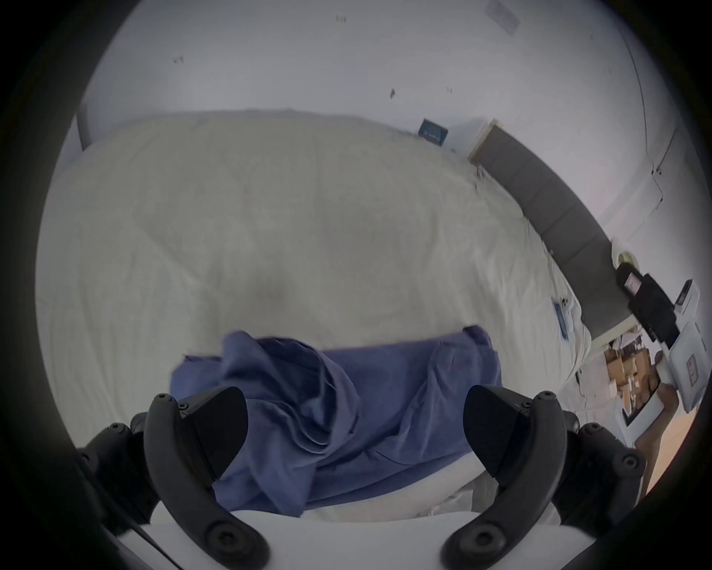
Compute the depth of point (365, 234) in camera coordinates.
It's roughly 34.2 cm from the lens.
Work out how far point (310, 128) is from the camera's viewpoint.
The camera is 54.8 cm from point (310, 128).
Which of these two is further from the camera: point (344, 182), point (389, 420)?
Point (344, 182) is deeper.
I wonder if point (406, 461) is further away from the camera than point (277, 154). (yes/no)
no
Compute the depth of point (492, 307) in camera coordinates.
37.3 cm.
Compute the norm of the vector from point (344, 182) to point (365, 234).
roughly 14.9 cm
